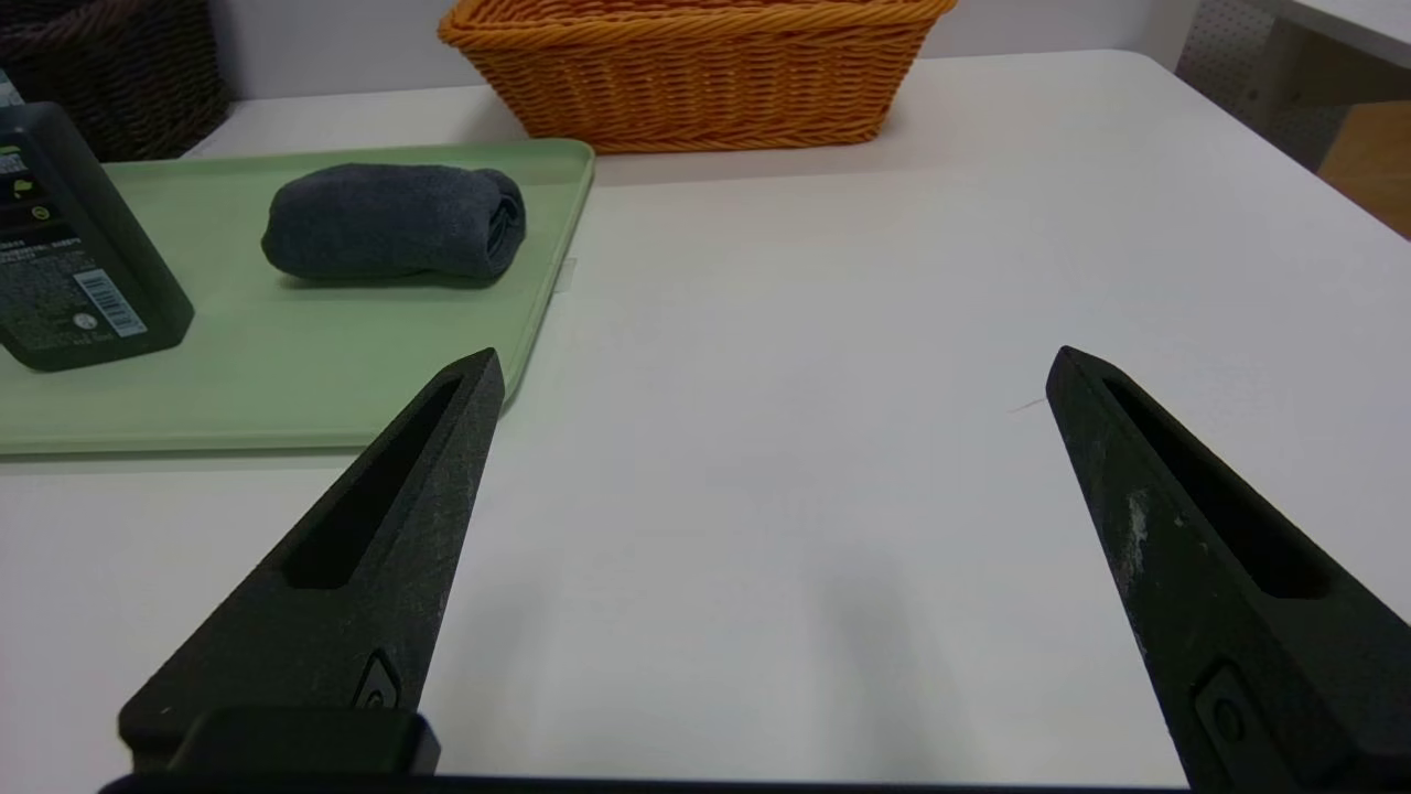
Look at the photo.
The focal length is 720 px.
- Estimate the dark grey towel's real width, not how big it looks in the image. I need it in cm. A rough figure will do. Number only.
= 5
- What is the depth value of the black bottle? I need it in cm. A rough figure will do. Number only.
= 30
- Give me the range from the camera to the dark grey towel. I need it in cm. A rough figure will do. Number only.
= 33
